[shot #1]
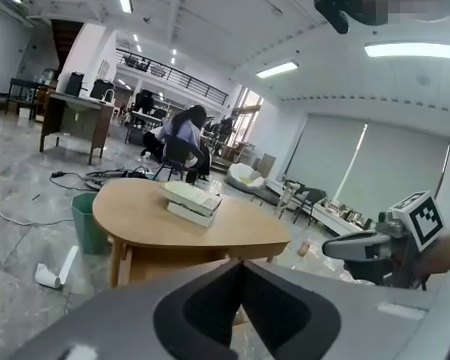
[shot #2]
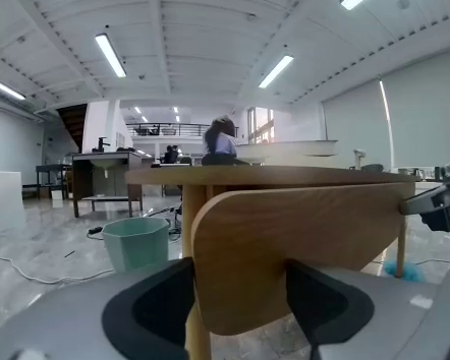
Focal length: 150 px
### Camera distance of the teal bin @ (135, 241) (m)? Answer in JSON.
{"result_m": 0.39}

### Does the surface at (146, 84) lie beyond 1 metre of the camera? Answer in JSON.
{"result": true}

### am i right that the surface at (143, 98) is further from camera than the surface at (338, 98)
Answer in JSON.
{"result": true}

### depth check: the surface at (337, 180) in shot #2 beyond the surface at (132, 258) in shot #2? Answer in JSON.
{"result": false}

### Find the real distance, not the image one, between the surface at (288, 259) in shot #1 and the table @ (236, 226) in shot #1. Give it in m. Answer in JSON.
{"result_m": 1.06}

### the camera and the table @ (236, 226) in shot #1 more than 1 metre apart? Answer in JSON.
{"result": false}

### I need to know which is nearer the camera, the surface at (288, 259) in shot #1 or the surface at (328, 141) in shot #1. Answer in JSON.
{"result": "surface at (288, 259) in shot #1"}

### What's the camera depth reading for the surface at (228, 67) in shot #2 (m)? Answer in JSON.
{"result_m": 3.04}

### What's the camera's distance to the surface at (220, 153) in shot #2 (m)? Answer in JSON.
{"result_m": 1.40}

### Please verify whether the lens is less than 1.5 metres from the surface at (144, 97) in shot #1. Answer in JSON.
{"result": false}

